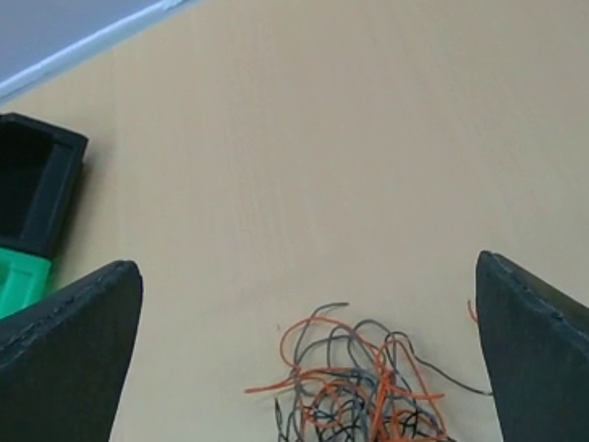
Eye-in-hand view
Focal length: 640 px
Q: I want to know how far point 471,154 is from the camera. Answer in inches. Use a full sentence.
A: Relative to the camera, point 471,154 sits at a depth of 17.3 inches.
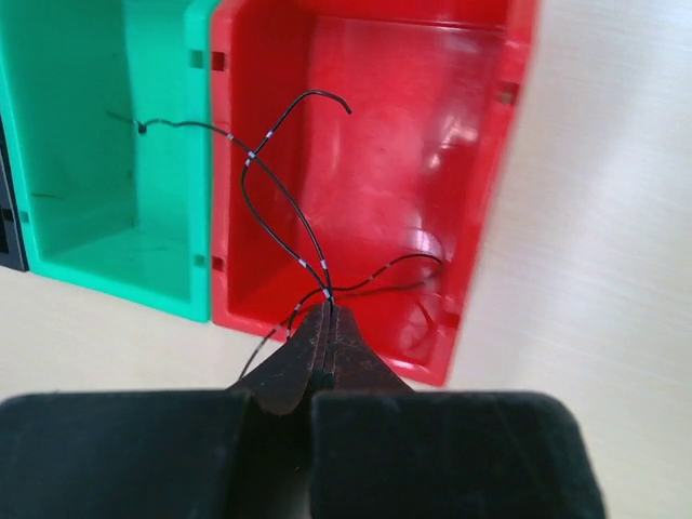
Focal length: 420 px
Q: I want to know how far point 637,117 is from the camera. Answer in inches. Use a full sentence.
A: Relative to the camera, point 637,117 sits at a depth of 7.8 inches.
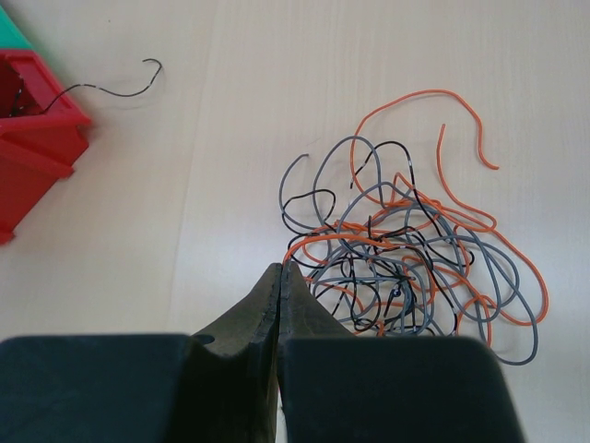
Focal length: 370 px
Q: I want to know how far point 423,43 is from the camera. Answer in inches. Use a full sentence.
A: Relative to the camera, point 423,43 sits at a depth of 10.6 inches.
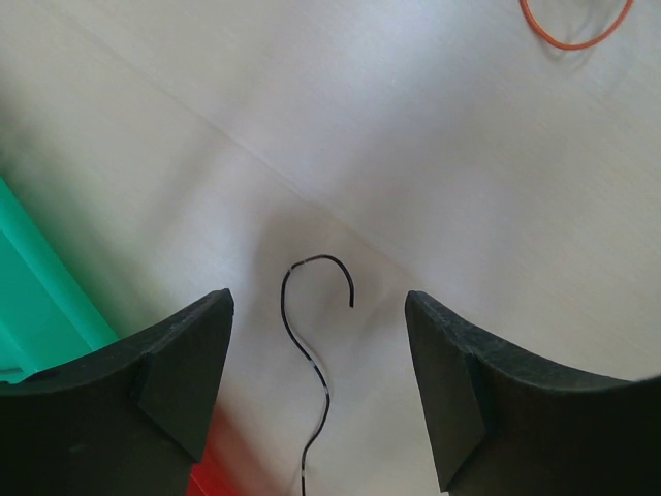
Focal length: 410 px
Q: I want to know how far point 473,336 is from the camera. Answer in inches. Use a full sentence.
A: Relative to the camera, point 473,336 sits at a depth of 3.8 inches.
